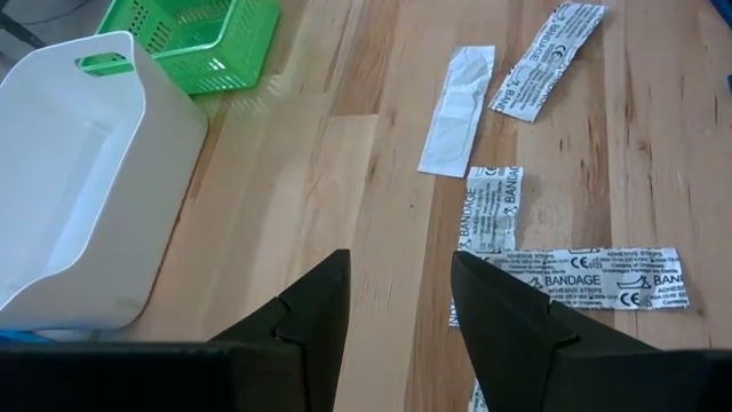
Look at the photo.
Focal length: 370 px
How far into the scene is the surface at column 571, row 48, counting from the camera?
Approximately 8.5 inches.

Can you tell how far the surface at column 241, row 112 is from the camera?
The camera is 11.9 inches from the surface at column 241, row 112.

Estimate how far the surface at column 241, row 112 lies from the surface at column 113, row 244 in the physical scene.
Best guess: 5.3 inches.

